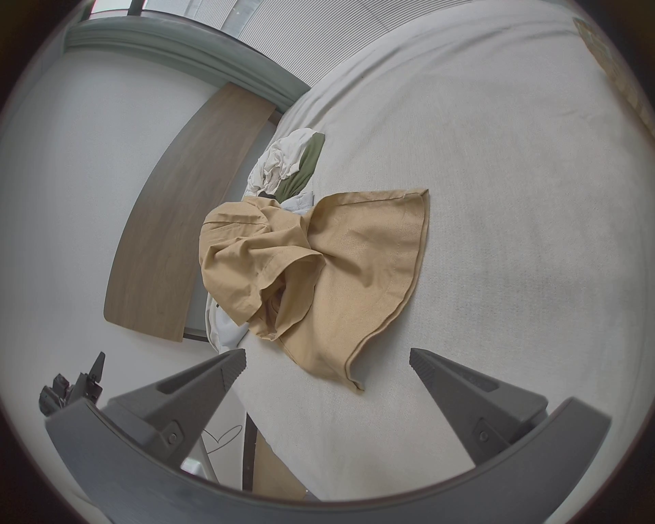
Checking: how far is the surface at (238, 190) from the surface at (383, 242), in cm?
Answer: 93.7 cm
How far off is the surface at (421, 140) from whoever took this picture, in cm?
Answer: 16.5 cm
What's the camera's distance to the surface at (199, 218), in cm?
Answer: 69.8 cm
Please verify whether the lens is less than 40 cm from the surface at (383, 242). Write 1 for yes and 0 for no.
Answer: 1
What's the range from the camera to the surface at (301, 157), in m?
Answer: 0.353 m
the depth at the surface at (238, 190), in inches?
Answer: 33.2 in
